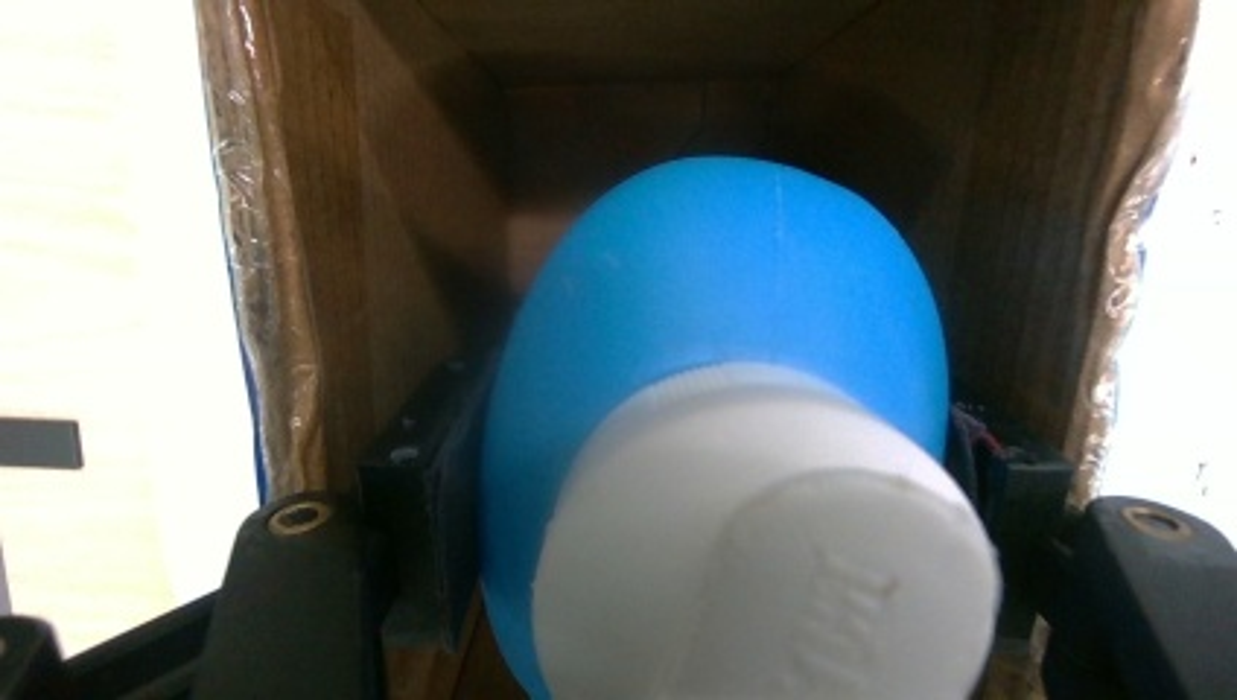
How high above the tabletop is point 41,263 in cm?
~0.0 centimetres

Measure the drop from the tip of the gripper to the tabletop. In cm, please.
~13.2 centimetres

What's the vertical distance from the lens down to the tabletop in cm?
~24.1 centimetres

